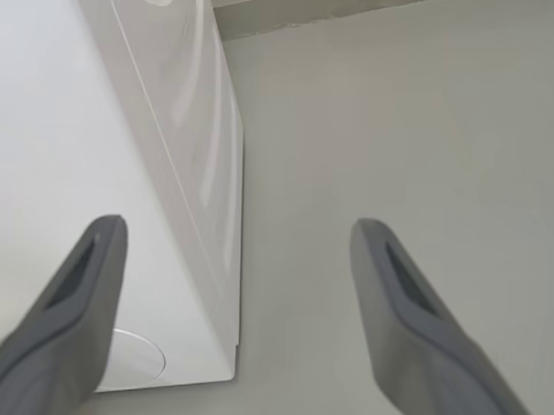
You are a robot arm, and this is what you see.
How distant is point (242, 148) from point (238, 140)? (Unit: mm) ~34 millimetres
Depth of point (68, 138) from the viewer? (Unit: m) ~0.329 metres
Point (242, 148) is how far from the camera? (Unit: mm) ~759 millimetres
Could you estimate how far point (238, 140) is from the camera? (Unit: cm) ~72.7 centimetres
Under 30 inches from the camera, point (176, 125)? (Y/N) Y
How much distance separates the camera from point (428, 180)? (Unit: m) ~0.671 metres
